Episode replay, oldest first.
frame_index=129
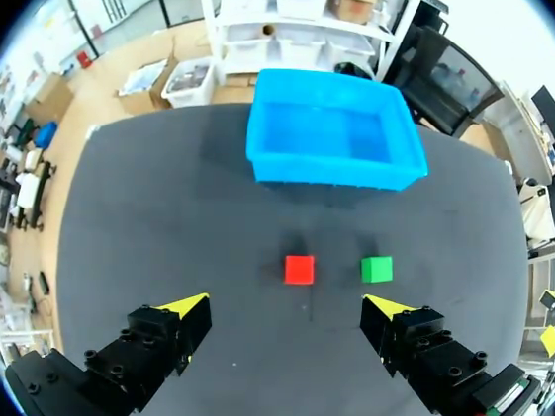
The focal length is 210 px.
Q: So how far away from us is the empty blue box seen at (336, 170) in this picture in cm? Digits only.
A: 23.8
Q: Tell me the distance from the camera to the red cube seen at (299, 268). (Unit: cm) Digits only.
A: 22.0
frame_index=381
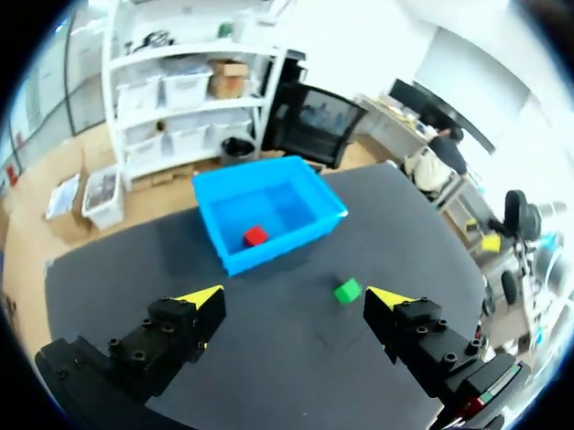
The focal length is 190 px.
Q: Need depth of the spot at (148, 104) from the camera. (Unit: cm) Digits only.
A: 80.9
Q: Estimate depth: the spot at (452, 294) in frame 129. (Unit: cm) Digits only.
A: 23.1
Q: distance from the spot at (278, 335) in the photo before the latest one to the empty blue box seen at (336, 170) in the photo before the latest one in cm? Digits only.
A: 21.2
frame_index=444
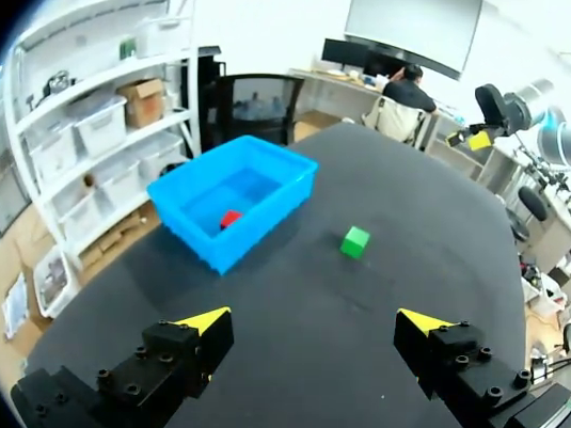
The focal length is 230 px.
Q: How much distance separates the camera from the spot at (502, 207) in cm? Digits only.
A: 50.5
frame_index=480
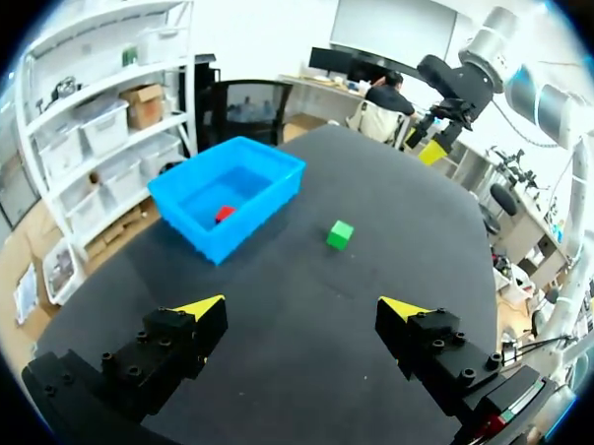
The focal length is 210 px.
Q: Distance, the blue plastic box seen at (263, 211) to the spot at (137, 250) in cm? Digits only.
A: 22.1
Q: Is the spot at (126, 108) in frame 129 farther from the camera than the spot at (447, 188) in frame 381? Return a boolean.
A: false
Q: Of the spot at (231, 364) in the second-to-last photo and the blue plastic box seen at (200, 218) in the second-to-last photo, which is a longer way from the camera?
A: blue plastic box seen at (200, 218) in the second-to-last photo
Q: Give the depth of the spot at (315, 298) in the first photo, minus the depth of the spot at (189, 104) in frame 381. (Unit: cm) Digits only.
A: -68.2
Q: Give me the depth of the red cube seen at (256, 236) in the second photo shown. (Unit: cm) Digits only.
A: 30.3
